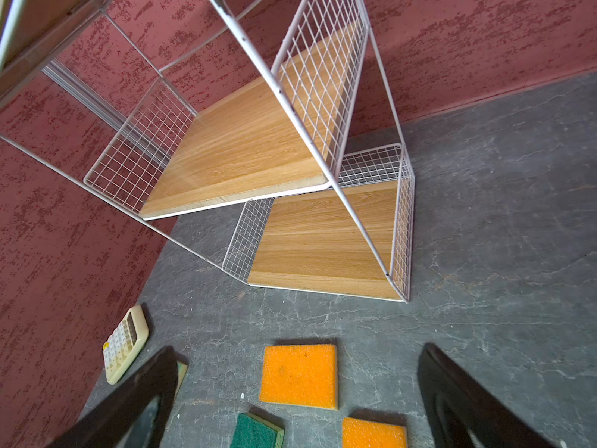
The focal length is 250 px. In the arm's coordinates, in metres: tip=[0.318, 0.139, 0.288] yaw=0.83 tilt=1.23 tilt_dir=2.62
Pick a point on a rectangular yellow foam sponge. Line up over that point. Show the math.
Rectangular yellow foam sponge: at (384, 433)
Where the gripper would land: (425, 415)
Offset right in the image ≈ -0.044 m
Offset up in the image ≈ -0.014 m
Image right, in the arm's axes = (cos(yaw), sin(yaw)) = (cos(0.83), sin(0.83)) = (0.675, 0.738)
Image up, in the arm's axes = (-sin(yaw), cos(yaw)) = (-0.738, 0.675)
Move = offset right × image right + offset up × image up = -0.044 × (0.675, 0.738) + (-0.014) × (-0.738, 0.675) = (-0.019, -0.042) m
Target = tip + move = (0.318, 0.139) + (-0.019, -0.042) = (0.299, 0.097) m
Distance to move = √((-0.019)² + (-0.042)²) = 0.046 m
Lined up already (within 0.02 m)? 0.046 ≥ 0.02, so no
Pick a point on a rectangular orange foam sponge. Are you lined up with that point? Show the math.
Rectangular orange foam sponge: at (299, 380)
Where the gripper would land: (425, 415)
Offset right in the image ≈ -0.145 m
Offset up in the image ≈ 0.042 m
Image right, in the arm's axes = (cos(yaw), sin(yaw)) = (cos(0.83), sin(0.83)) = (0.675, 0.738)
Image up, in the arm's axes = (-sin(yaw), cos(yaw)) = (-0.738, 0.675)
Move = offset right × image right + offset up × image up = -0.145 × (0.675, 0.738) + 0.042 × (-0.738, 0.675) = (-0.129, -0.079) m
Target = tip + move = (0.318, 0.139) + (-0.129, -0.079) = (0.189, 0.060) m
Distance to move = √((-0.129)² + (-0.079)²) = 0.151 m
Lined up (within 0.02 m)? 0.151 ≥ 0.02, so no
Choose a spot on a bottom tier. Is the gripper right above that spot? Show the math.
Bottom tier: at (314, 254)
Where the gripper would land: (425, 415)
Offset right in the image ≈ -0.108 m
Offset up in the image ≈ 0.218 m
Image right, in the arm's axes = (cos(yaw), sin(yaw)) = (cos(0.83), sin(0.83)) = (0.675, 0.738)
Image up, in the arm's axes = (-sin(yaw), cos(yaw)) = (-0.738, 0.675)
Move = offset right × image right + offset up × image up = -0.108 × (0.675, 0.738) + 0.218 × (-0.738, 0.675) = (-0.234, 0.067) m
Target = tip + move = (0.318, 0.139) + (-0.234, 0.067) = (0.084, 0.206) m
Distance to move = √((-0.234)² + 0.067²) = 0.243 m
Lined up (within 0.02 m)? 0.243 ≥ 0.02, so no
